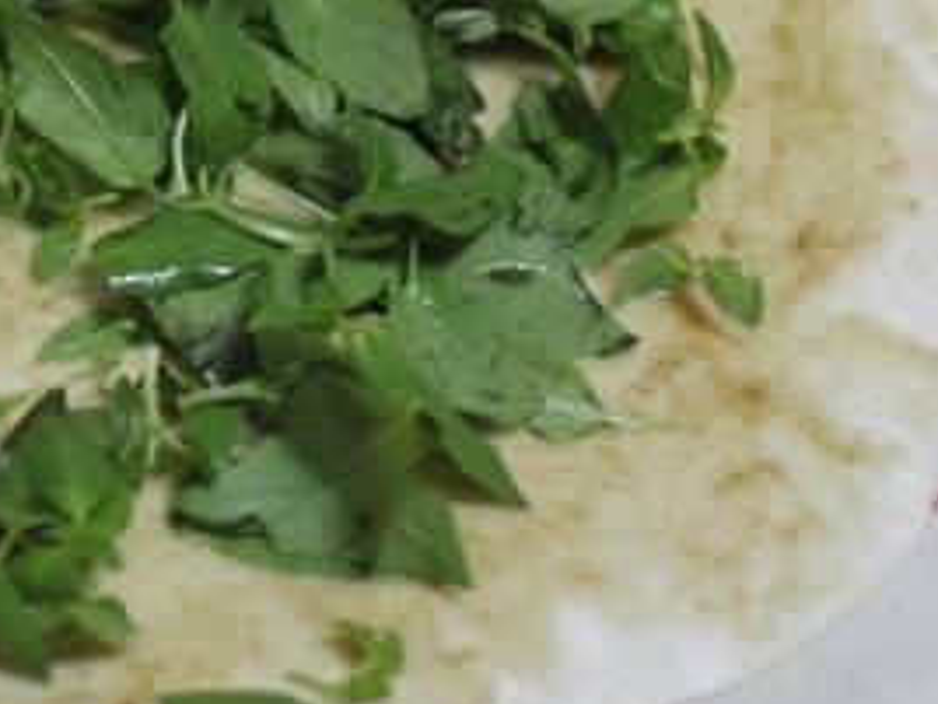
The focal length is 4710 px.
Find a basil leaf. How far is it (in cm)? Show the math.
Location: (505, 334)
Endpoints: (407, 281), (593, 404)
Span in pixels = √((593 - 407)² + (404 - 281)²) = 223 px
Real span ≈ 3.7 cm
Depth = focal length · real span / span in pixels = 4710 · 3.7 / 223 = 78.1 cm
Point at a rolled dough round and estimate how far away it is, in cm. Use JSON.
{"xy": [558, 576], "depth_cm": 76.3}
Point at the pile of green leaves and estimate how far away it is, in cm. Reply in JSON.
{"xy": [71, 117], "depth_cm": 79.3}
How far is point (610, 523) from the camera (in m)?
0.77
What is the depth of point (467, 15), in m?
0.82
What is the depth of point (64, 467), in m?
0.75
